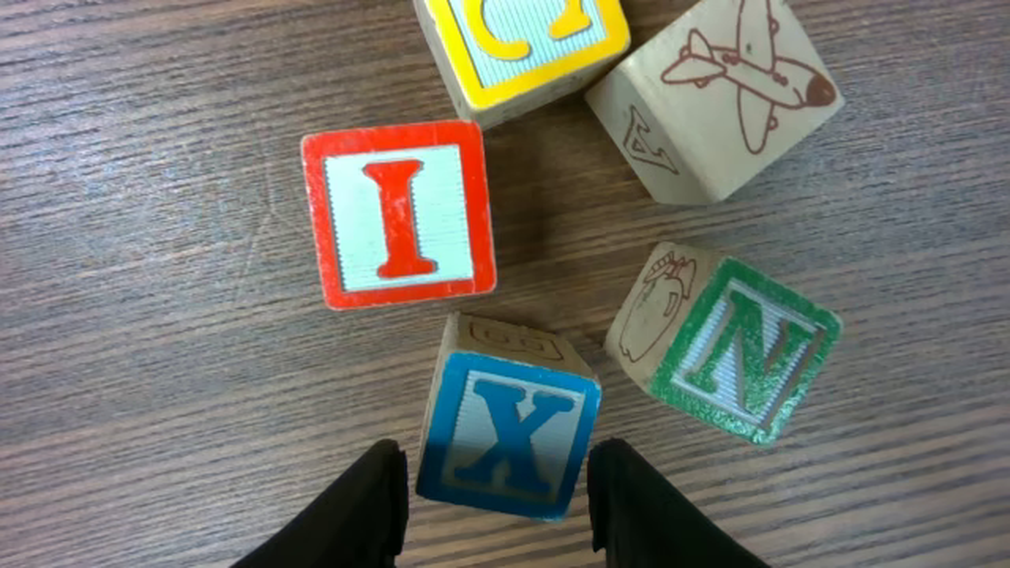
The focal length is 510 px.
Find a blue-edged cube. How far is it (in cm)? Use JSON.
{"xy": [513, 403], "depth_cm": 9.2}
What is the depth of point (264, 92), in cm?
10.9
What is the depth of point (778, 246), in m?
0.125
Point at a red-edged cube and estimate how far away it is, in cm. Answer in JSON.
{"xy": [395, 175], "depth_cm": 8.5}
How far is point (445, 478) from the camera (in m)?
0.094
